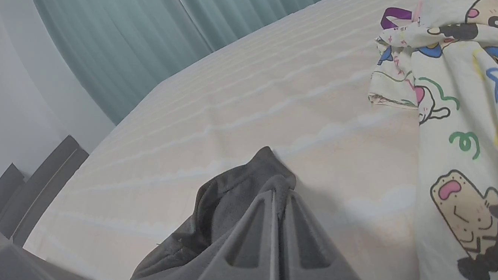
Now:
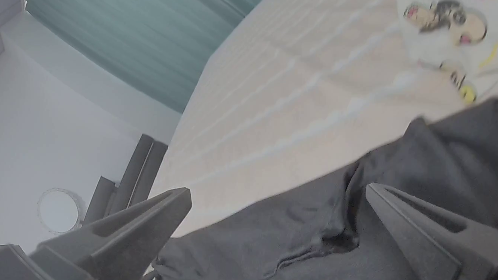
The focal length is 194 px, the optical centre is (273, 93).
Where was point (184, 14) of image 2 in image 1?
[153, 26]
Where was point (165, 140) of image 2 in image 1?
[88, 149]
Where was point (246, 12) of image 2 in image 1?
[216, 47]
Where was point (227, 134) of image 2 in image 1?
[111, 216]
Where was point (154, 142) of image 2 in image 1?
[78, 148]
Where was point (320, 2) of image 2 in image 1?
[288, 76]
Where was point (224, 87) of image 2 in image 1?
[145, 135]
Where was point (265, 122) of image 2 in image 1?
[146, 246]
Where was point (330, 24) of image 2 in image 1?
[287, 126]
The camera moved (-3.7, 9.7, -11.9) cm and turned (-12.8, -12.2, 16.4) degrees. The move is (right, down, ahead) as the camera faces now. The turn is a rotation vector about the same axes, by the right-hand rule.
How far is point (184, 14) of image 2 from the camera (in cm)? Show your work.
Match in image 1: (153, 26)
Lens distortion: too large to triangulate
Depth by eye ≈ 153.3 cm
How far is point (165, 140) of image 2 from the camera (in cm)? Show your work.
Match in image 1: (88, 149)
Lens distortion: too large to triangulate
Depth by eye ≈ 216.6 cm
